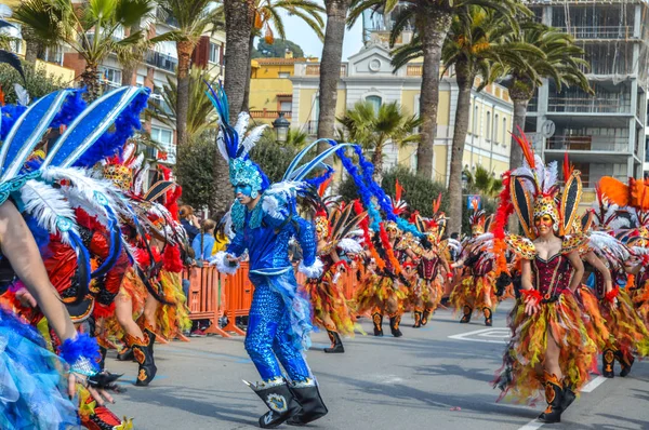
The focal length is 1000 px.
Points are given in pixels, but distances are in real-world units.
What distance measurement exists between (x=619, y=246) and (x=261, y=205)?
13.2 feet

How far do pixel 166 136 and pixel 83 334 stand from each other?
5373 centimetres

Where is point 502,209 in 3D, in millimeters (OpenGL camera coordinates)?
(1688, 56, -9523)

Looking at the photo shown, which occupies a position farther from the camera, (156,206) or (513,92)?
(513,92)

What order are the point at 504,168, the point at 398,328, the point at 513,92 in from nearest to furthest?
the point at 398,328, the point at 513,92, the point at 504,168

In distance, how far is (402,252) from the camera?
1758 centimetres

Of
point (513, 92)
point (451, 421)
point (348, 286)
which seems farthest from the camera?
point (513, 92)

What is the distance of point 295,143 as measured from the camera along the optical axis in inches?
1646

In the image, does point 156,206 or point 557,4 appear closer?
point 156,206

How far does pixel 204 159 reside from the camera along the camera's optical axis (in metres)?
29.5

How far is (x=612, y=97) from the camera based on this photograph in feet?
241

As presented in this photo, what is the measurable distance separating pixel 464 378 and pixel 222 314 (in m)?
5.26

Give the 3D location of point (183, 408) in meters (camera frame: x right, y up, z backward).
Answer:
(-1.22, -1.67, -8.64)

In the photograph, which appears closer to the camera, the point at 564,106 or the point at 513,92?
the point at 513,92

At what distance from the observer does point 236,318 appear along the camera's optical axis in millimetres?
16109

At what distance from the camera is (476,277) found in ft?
62.7

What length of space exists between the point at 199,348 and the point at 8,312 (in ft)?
31.2

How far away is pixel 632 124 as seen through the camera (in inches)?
2857

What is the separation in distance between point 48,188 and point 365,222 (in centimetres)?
771

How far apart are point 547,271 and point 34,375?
6.07 meters

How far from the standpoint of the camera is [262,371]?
311 inches

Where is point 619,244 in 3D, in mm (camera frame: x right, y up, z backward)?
(2969, -300, -10109)

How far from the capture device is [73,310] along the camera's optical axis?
6215 mm
